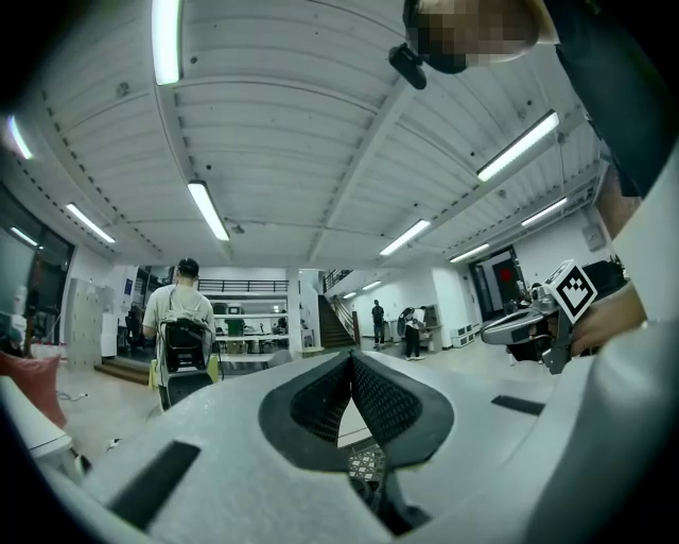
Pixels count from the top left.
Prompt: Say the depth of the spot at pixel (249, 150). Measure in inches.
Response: 49.9

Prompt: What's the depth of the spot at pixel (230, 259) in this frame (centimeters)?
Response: 315.6

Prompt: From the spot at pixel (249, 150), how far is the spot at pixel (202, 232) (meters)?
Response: 1.998

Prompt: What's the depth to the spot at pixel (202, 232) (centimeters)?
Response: 230.3

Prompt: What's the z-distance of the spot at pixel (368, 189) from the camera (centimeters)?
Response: 208.2

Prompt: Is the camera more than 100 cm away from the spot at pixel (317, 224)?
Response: Yes

